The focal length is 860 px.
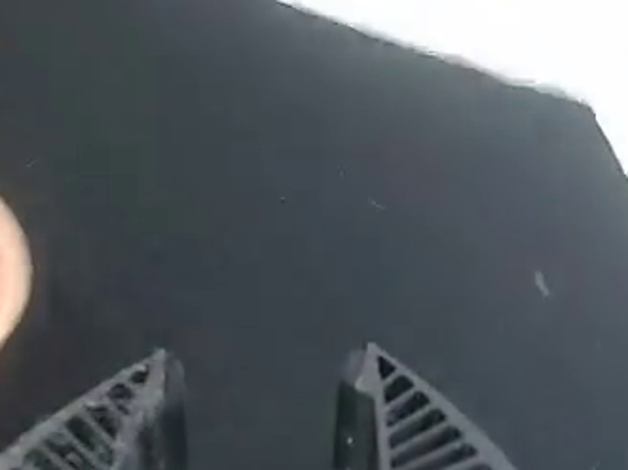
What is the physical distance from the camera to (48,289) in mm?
332

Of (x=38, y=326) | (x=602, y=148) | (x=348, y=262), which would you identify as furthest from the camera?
(x=602, y=148)

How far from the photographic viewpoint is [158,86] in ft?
1.457

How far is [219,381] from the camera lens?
34.4 cm

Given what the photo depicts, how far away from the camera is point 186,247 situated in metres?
0.382

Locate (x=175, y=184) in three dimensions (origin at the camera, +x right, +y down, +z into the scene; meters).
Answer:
(-0.066, -0.024, 0.404)

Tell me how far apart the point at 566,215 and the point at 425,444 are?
1.514 ft

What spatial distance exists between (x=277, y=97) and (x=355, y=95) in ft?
0.196

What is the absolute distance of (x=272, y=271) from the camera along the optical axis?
1.304ft

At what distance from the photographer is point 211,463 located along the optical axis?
31.9cm

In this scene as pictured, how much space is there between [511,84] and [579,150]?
6.7 centimetres

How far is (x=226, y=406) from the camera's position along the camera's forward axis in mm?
338

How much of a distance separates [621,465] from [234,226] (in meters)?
0.219

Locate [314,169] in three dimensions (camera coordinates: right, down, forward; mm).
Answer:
(0, -35, 461)

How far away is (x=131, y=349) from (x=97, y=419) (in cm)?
22.5

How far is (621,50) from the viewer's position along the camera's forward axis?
73.3cm

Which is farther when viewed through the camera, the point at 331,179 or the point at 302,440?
the point at 331,179

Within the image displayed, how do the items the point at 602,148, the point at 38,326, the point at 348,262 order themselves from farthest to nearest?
the point at 602,148 > the point at 348,262 > the point at 38,326

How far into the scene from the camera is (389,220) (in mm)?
464

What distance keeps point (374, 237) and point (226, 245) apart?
0.296ft

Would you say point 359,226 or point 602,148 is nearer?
point 359,226

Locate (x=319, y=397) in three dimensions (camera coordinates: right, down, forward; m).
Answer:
(0.002, 0.069, 0.364)
